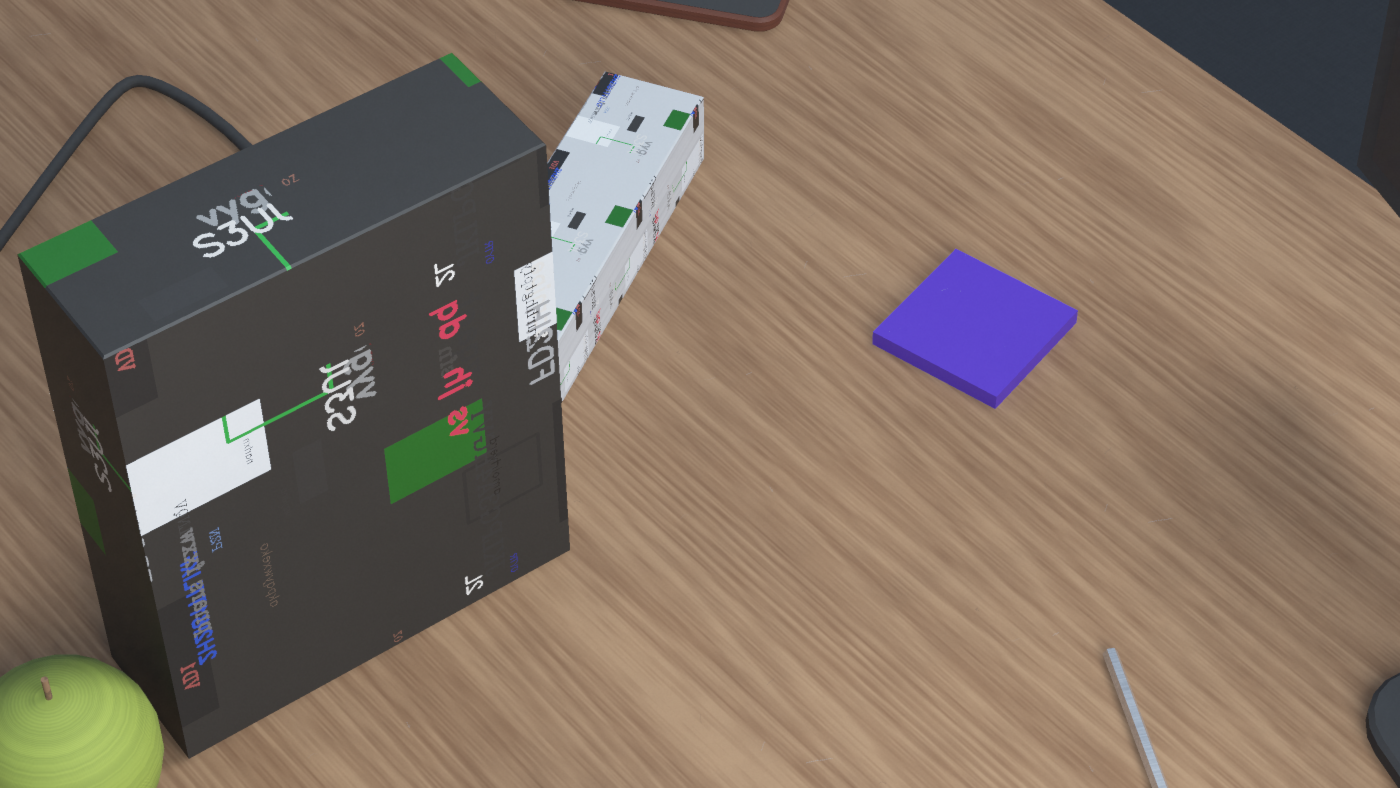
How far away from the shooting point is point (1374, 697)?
114.9 centimetres

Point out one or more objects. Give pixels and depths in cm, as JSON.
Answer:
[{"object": "box", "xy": [310, 396], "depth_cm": 106.0}]

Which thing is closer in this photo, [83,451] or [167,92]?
[83,451]

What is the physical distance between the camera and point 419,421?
3.624 feet

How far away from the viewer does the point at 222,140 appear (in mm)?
1371

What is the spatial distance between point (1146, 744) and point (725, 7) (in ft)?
1.433

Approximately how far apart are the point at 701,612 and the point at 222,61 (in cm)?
38.4

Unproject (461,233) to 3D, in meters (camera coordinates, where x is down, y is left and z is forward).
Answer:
(-0.054, 0.080, 1.056)

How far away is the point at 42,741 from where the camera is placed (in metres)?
1.075

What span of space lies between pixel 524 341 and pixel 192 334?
0.481ft

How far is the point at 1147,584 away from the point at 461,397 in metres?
0.279

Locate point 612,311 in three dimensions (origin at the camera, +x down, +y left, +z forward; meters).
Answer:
(-0.034, 0.036, 1.294)

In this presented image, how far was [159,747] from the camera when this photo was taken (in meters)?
1.104

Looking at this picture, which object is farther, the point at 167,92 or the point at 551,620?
the point at 167,92

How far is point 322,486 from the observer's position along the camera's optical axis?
109.4cm

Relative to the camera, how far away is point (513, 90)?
54.80 inches

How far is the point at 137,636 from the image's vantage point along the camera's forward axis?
44.26 inches

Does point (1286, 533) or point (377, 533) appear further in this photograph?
point (1286, 533)
